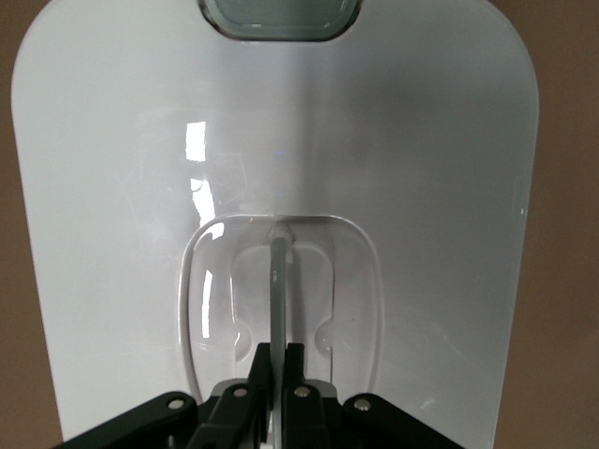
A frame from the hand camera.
The z-distance from the camera to the surface at (191, 314) is 193 mm.
The camera sees the surface at (414, 33) at a depth of 177 mm.
From the lens, the surface at (389, 383) is about 208 mm away.
The scene depth at the surface at (241, 243) is 184 mm.
The surface at (145, 292) lies at roughly 188 mm from the camera.
The surface at (127, 322) lies at roughly 190 mm from the camera.
Looking through the camera, the surface at (352, 197) is about 179 mm away.
